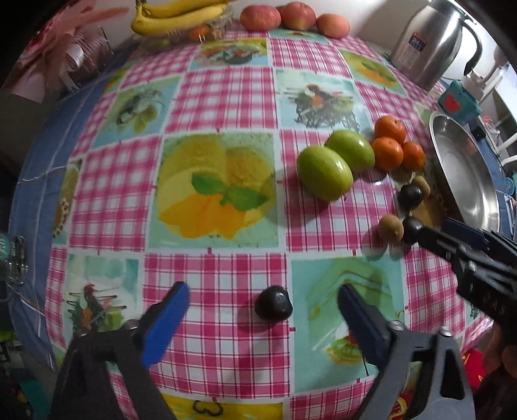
Question: Would you mind estimating how wide the lone dark plum located at [273, 304] is? Tell me briefly.
Answer: Close to 2.7 cm.

Question: For the checked worktop located at [226, 97] and the lone dark plum located at [273, 304], whose distance to the camera is larger? Answer in a sentence.
Answer: The farther one is the checked worktop.

